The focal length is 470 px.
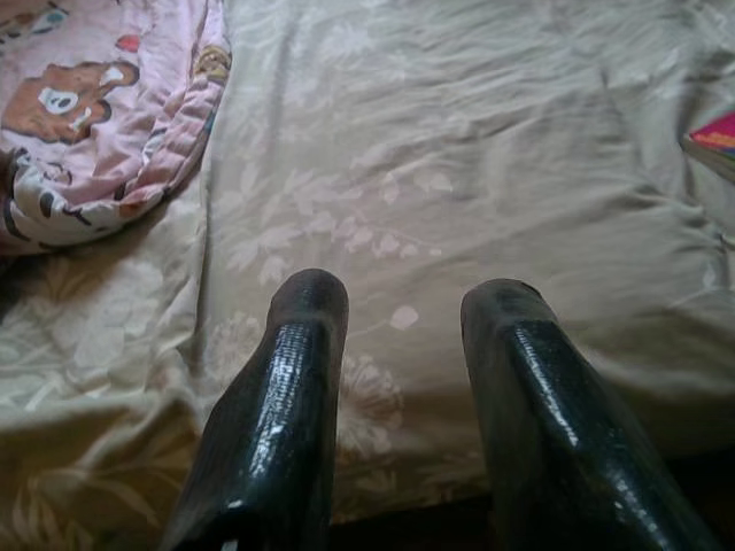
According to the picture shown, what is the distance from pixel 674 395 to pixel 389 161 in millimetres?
311

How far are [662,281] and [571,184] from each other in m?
0.113

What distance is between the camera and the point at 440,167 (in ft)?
1.456

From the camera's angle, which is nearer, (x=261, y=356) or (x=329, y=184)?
(x=261, y=356)

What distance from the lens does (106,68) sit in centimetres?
68.5

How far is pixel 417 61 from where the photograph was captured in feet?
1.818

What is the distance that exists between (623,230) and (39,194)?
20.54 inches

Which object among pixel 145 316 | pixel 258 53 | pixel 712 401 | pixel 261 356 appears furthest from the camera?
pixel 258 53

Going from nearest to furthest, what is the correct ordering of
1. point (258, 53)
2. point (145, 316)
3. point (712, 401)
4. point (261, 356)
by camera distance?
point (261, 356)
point (712, 401)
point (145, 316)
point (258, 53)

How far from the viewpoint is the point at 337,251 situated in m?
0.414

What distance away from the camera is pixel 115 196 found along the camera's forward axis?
1.584 feet

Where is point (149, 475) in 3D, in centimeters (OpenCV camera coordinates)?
(-16.5, 15.0, 34.7)

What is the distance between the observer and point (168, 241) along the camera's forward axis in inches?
18.26

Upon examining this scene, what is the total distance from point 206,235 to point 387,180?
0.188 m

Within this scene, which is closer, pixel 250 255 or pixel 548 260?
pixel 548 260

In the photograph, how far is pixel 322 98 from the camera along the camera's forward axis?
0.553 metres

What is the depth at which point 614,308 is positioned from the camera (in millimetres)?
328

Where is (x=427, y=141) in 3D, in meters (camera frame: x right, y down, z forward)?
(0.060, -0.137, 0.467)

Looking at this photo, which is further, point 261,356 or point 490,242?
point 490,242

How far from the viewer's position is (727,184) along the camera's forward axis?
1.193 ft

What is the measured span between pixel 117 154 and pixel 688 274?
1.855 feet

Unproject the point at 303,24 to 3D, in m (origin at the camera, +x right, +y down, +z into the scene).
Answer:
(-0.094, -0.367, 0.667)

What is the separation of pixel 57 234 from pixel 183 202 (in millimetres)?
120
